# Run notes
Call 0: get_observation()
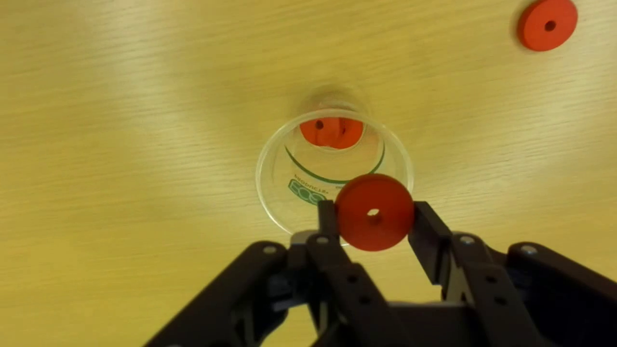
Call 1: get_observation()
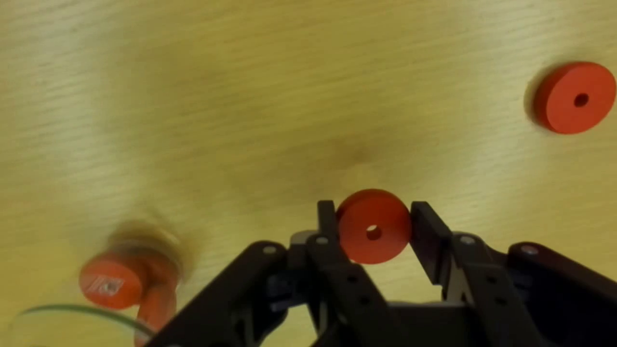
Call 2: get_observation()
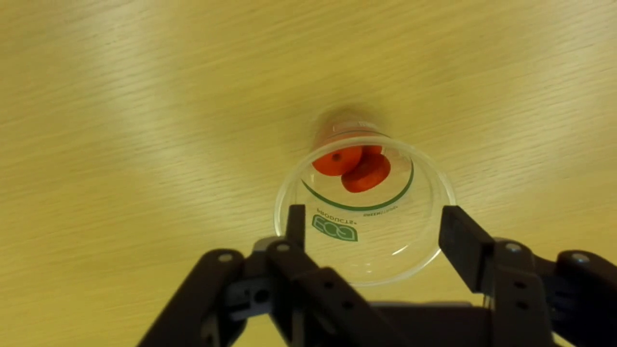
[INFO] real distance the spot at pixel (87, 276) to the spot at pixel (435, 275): 34.9 cm
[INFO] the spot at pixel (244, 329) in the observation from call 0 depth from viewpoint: 9.7 cm
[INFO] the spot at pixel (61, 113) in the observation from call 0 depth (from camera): 31.7 cm
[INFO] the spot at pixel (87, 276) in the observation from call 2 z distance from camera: 35.7 cm
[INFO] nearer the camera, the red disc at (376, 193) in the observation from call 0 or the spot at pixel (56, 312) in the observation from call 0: The red disc at (376, 193) in the observation from call 0
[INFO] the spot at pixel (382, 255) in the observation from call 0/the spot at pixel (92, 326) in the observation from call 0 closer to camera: The spot at pixel (382, 255) in the observation from call 0
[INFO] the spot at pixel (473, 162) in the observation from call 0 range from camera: 31.9 cm
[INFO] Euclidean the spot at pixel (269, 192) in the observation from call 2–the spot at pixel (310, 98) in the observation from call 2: 9.0 cm
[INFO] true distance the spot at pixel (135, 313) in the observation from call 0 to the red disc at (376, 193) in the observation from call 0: 41.8 cm
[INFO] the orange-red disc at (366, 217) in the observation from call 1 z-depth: 15.6 cm
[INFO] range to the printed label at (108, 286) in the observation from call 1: 19.8 cm
